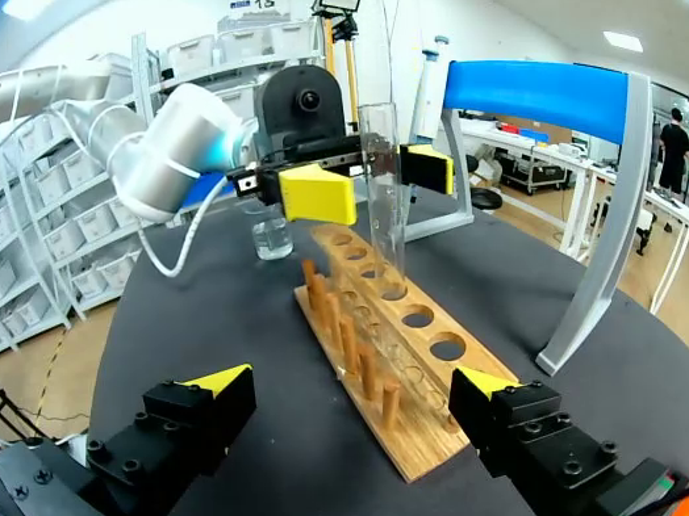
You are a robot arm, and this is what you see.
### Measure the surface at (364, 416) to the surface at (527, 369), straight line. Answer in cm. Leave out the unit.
15.7

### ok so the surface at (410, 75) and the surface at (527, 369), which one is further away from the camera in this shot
surface at (410, 75)

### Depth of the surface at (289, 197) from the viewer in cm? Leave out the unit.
14.6

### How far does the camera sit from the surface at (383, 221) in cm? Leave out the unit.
15.7

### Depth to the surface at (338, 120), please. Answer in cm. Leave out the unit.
21.4

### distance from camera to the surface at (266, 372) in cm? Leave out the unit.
24.1

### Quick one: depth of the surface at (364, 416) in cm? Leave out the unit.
18.4

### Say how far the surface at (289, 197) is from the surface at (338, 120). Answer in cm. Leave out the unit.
11.0

